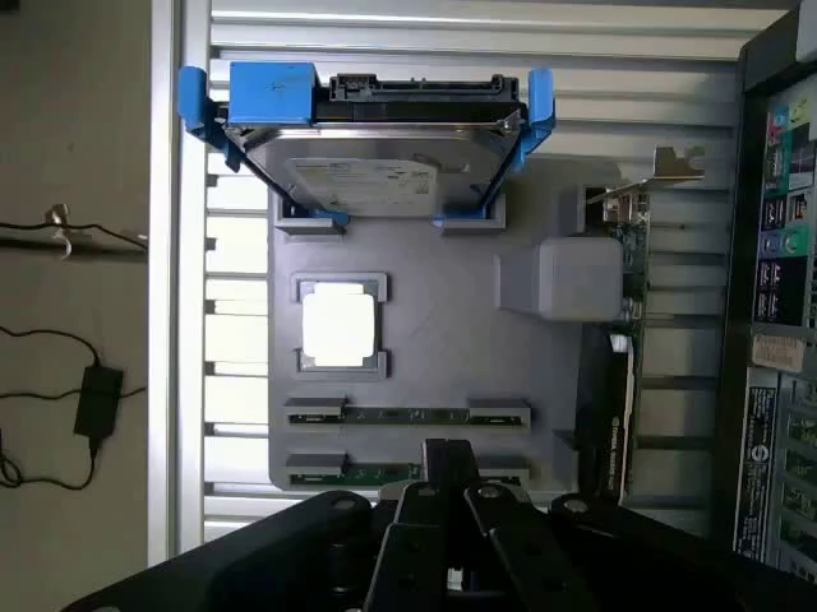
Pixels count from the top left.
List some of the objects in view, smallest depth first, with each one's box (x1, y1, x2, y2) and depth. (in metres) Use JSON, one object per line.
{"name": "hard drive", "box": [180, 62, 554, 223], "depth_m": 0.172}
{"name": "black power adapter", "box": [74, 365, 124, 448], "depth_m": 1.221}

